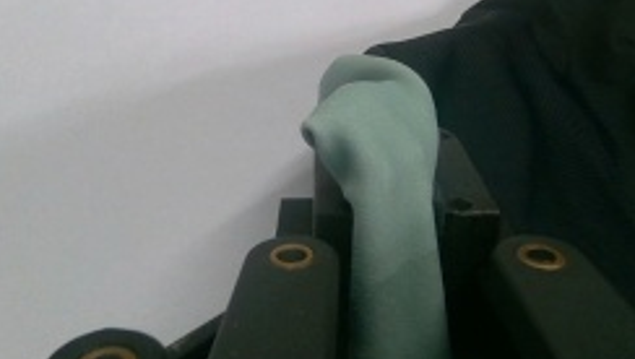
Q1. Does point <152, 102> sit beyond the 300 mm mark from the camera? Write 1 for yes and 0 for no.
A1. 0

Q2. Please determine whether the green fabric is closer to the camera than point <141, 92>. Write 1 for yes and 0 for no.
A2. 1

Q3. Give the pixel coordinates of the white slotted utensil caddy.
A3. Not in view.

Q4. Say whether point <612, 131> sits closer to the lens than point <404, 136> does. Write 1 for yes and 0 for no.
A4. 0

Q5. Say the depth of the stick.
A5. Can't see any stick.

